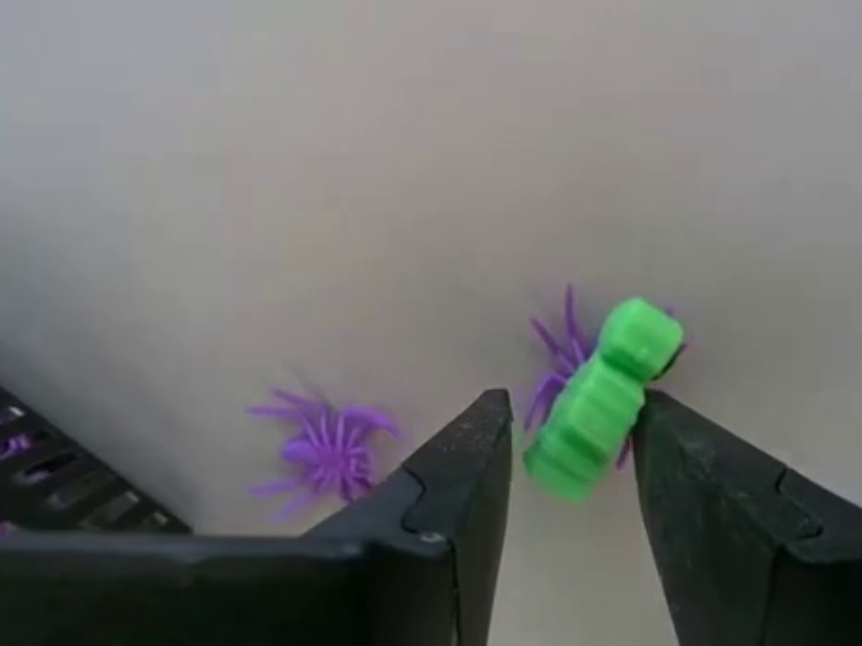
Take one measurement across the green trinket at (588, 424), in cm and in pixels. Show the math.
Real size ~ 3.5 cm
Edges: (550, 489), (658, 309)
Size in pixels = sqrt((658 - 550)**2 + (489 - 309)**2) = 210 px
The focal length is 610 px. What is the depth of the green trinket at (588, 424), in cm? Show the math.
Distance from the camera = focal length * real size / size in pixels = 610 * 3.5 / 210 = 10.2 cm
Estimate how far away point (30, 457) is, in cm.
11.1
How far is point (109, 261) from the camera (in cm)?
12.2
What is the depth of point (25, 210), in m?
0.12
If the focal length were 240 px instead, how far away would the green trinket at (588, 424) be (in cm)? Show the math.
Distance from the camera = focal length * real size / size in pixels = 240 * 3.5 / 210 = 4.0 cm
